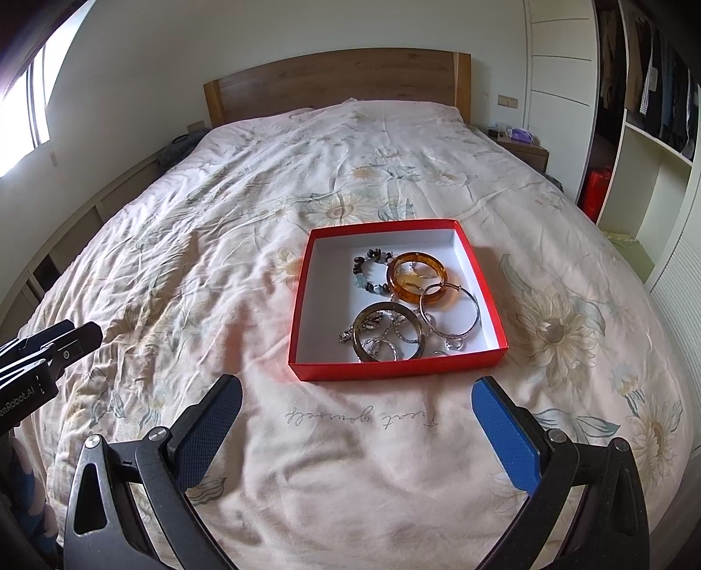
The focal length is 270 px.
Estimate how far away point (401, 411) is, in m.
0.22
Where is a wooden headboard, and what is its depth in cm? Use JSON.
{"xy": [400, 74], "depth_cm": 130.3}
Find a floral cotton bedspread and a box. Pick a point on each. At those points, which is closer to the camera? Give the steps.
Floral cotton bedspread: at (378, 474), depth ≈ 18.3 cm
Box: at (329, 297), depth ≈ 32.7 cm
Depths: 18.3 < 32.7
Closer: floral cotton bedspread
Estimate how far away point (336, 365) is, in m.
0.23
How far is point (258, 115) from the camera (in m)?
1.51
